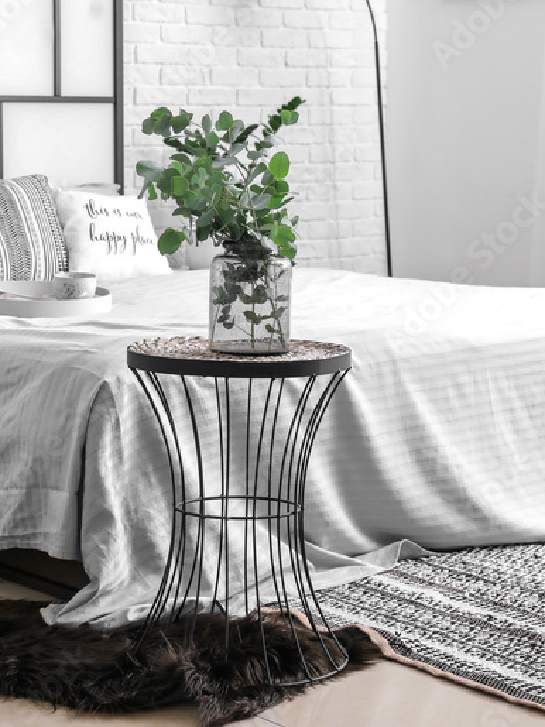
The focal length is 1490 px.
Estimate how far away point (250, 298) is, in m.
2.52
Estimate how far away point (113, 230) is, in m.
4.75
